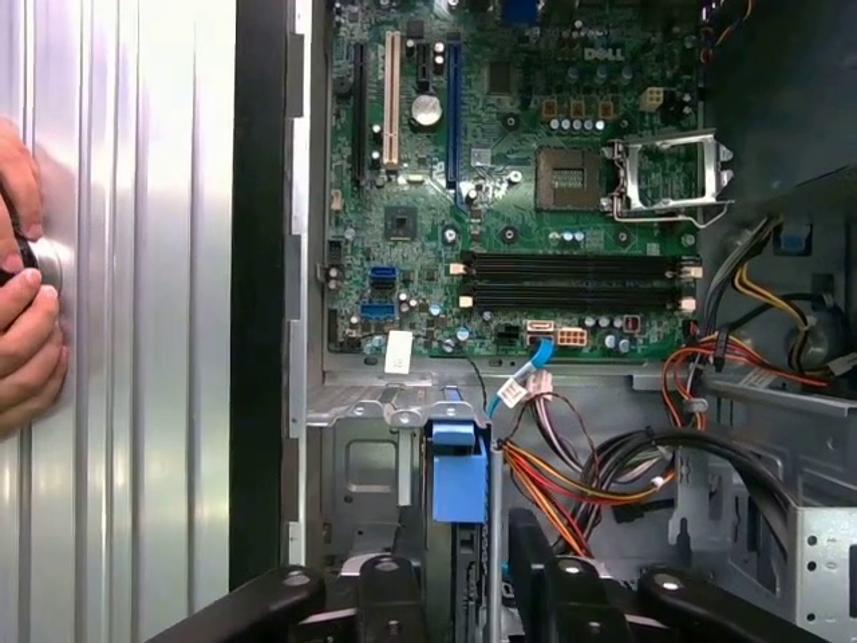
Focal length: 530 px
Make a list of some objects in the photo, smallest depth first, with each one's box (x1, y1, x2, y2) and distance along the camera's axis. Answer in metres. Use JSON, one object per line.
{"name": "blue plastic latch", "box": [433, 422, 475, 447], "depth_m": 0.203}
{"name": "blue plastic latch", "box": [433, 439, 487, 524], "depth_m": 0.209}
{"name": "open metal computer case", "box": [245, 1, 857, 640], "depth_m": 0.280}
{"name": "silver coin cell battery", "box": [411, 94, 443, 127], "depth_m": 0.342}
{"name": "metal CPU socket bracket", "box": [601, 130, 732, 228], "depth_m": 0.344}
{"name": "green motherboard", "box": [325, 0, 700, 360], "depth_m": 0.348}

